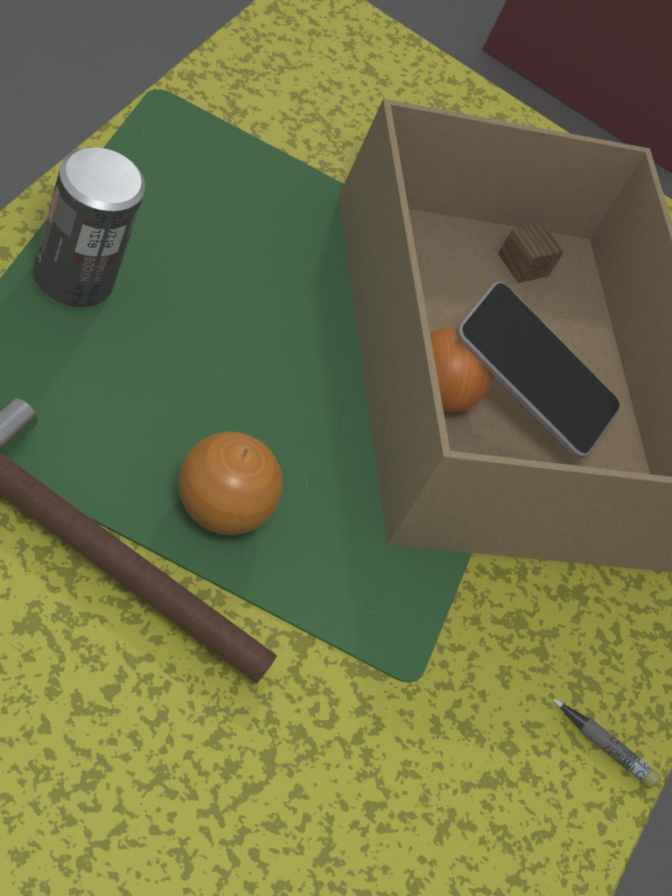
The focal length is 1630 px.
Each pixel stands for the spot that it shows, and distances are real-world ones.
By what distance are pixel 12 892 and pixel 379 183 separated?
669 mm

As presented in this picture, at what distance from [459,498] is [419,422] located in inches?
2.57

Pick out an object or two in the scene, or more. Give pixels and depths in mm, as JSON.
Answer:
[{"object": "marker", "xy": [612, 746], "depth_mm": 1221}, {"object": "can", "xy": [87, 227], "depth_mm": 1240}]

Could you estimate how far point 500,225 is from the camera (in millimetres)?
1541

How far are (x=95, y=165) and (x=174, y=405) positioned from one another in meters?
0.195

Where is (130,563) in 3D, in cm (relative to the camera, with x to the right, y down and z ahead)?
(-14.6, 8.2, 116.1)

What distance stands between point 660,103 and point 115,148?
1.704 meters

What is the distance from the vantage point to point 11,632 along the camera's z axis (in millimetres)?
1130

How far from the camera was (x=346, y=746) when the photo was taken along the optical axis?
1162 mm

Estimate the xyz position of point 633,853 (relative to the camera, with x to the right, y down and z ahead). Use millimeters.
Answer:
(385, 524, 2111)

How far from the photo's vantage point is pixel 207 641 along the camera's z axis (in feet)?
3.789

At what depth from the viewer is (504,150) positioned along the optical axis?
4.805ft

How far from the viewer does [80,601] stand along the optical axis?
1.162m

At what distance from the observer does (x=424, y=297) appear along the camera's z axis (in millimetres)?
1451

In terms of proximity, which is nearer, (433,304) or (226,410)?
(226,410)

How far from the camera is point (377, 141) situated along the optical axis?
140.9 cm

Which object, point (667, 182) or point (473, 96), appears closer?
point (473, 96)

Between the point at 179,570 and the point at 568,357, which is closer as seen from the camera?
the point at 179,570
